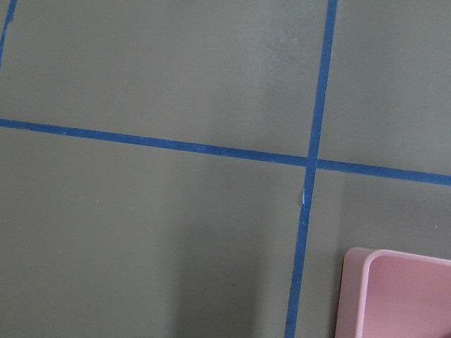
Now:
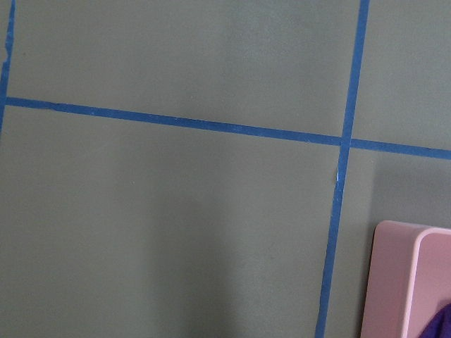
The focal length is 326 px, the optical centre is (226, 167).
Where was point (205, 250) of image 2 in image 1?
[164, 273]
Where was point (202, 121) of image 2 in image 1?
[167, 141]
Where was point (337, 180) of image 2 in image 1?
[303, 203]
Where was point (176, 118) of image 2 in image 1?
[142, 138]
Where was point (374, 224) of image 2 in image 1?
[342, 251]
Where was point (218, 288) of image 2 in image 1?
[176, 316]
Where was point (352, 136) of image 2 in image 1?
[318, 157]
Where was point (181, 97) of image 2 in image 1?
[148, 117]
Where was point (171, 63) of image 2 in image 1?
[141, 85]
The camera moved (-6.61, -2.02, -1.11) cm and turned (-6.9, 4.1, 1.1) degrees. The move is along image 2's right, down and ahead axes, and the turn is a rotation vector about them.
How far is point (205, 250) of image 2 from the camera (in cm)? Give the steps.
Same point in image 1: (164, 273)
Lens distortion: small
Corrected for the turn = (164, 273) rotated by (6.9, -4.1, -1.1) degrees = (143, 234)
Shift in x = 143 - 205 = -62 px
Pixels from centre = 143 - 226 = -83 px
Depth = (focal length * move right - pixels from centre * move ahead) / shift = (326 * (-6.61) - (-83) * (-1.11)) / (-62) = (-2154.86 - 92.13) / (-62) = -2246.99 / (-62) = 36.2 cm
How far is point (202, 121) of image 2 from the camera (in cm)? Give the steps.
Same point in image 1: (167, 141)
Lens distortion: small
Corrected for the turn = (167, 141) rotated by (6.9, -4.1, -1.1) degrees = (140, 102)
Shift in x = 140 - 202 = -62 px
Pixels from centre = 140 - 226 = -86 px
Depth = (focal length * move right - pixels from centre * move ahead) / shift = (326 * (-6.61) - (-86) * (-1.11)) / (-62) = (-2154.86 - 95.46) / (-62) = -2250.32 / (-62) = 36.3 cm
